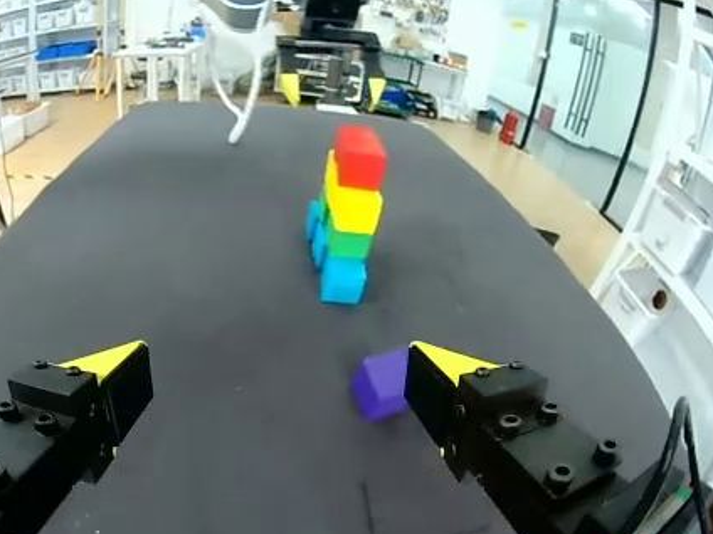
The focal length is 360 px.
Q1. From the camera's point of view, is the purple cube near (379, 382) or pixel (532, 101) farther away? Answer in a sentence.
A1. That would be pixel (532, 101).

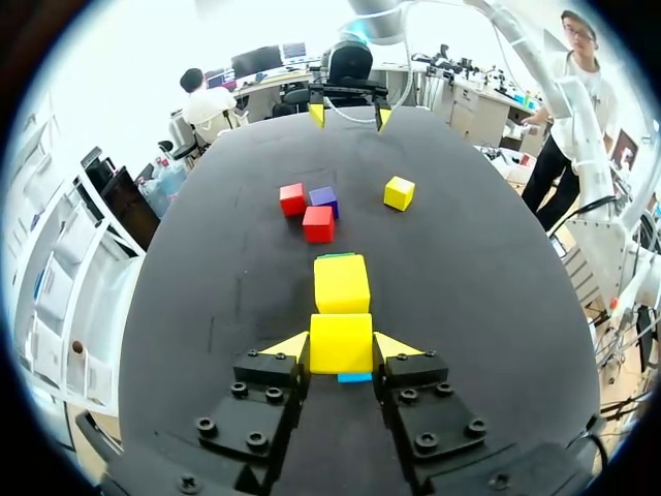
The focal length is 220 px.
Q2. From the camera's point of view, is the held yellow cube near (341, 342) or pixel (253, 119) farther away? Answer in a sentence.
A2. That would be pixel (253, 119).

